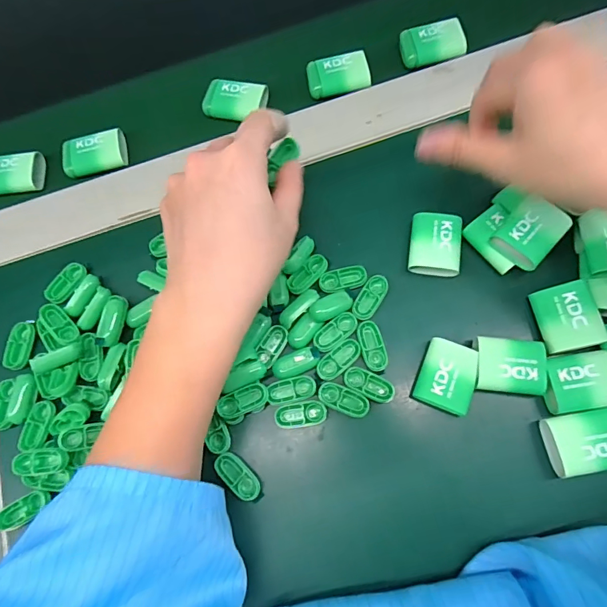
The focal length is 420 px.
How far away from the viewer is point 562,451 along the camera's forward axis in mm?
251

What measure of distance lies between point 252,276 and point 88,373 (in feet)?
0.521

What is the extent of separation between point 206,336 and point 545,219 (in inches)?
8.96

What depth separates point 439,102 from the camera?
0.324 meters

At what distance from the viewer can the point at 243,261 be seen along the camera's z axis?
0.220 meters

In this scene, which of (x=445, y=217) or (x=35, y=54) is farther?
(x=35, y=54)

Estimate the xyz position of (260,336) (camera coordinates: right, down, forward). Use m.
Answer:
(-0.030, 0.023, 0.291)

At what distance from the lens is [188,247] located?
0.719 ft

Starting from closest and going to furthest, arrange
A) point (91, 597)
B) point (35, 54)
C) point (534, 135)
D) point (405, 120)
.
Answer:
1. point (91, 597)
2. point (534, 135)
3. point (405, 120)
4. point (35, 54)

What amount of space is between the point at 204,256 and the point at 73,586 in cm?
15.9

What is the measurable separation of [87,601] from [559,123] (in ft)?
1.032

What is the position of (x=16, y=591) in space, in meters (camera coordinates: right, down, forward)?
(-0.123, 0.123, 0.179)

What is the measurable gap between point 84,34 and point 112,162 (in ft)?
3.415

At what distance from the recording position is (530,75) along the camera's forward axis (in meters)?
0.215

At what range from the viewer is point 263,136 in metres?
0.224

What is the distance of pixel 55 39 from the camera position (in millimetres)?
1066

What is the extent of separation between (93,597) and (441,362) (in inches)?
8.71

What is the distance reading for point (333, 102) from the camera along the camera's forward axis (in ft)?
1.141

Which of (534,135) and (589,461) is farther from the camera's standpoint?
(589,461)

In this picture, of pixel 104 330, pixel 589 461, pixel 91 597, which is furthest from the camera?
pixel 104 330

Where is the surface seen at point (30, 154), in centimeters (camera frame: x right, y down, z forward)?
(-23.0, -12.6, 35.2)

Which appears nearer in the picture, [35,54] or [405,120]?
[405,120]

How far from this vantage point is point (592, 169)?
0.681 ft
